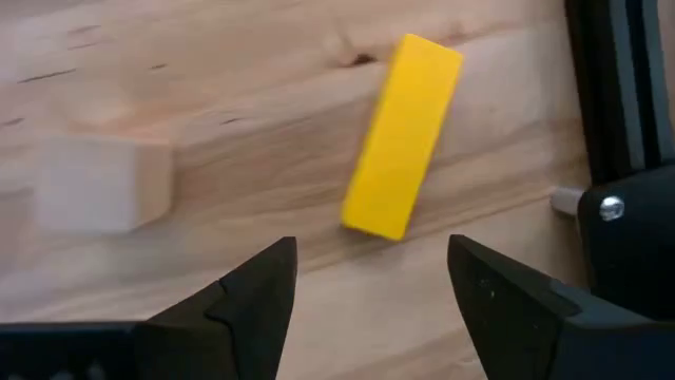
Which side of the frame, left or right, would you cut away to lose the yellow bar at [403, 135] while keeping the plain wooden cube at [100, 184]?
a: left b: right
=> b
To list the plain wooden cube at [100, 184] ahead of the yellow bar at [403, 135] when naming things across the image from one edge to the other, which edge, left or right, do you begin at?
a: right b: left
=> b
